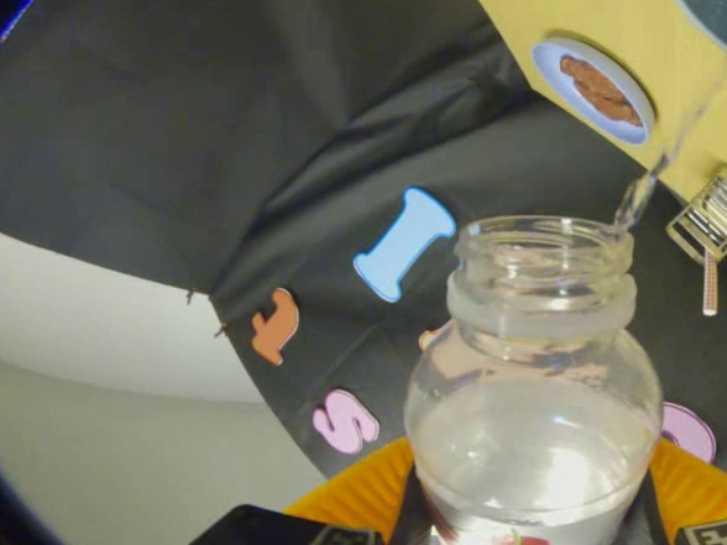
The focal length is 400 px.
camera depth of the spot at (612, 398)	7 cm
nearest to cam (the spot at (383, 415)|the spot at (528, 308))	The spot at (528, 308)
deeper object, the spot at (481, 326) vs the spot at (568, 6)	The spot at (568, 6)
the spot at (611, 508) camera range	7 cm
